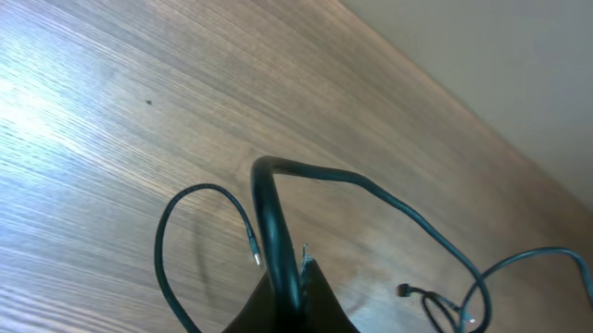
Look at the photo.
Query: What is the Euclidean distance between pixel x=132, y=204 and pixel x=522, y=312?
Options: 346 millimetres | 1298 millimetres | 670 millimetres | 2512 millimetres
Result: 670 millimetres
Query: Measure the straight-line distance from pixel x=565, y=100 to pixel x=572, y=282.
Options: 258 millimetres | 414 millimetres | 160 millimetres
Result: 414 millimetres
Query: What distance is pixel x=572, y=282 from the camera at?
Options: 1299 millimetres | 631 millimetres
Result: 631 millimetres
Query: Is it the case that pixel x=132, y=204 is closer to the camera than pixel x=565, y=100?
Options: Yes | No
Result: Yes
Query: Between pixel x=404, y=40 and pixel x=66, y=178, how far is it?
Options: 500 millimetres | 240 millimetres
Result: 500 millimetres
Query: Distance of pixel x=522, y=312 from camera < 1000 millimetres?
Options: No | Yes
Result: Yes
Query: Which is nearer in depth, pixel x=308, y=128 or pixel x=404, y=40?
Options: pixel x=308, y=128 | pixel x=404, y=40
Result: pixel x=308, y=128
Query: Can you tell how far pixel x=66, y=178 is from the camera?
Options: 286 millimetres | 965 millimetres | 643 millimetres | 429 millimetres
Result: 286 millimetres
